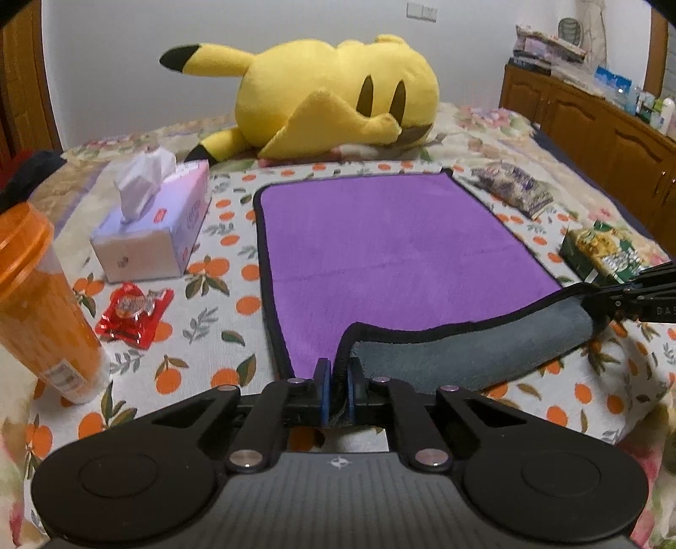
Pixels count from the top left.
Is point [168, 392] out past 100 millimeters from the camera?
Yes.
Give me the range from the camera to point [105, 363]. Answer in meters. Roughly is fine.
Approximately 0.19 meters.
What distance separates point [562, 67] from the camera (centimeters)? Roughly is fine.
99 centimeters.
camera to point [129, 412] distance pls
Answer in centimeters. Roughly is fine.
Looks like 17 centimeters.
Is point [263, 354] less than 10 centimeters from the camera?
No.
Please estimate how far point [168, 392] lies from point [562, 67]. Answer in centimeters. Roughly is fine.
Approximately 194 centimeters.
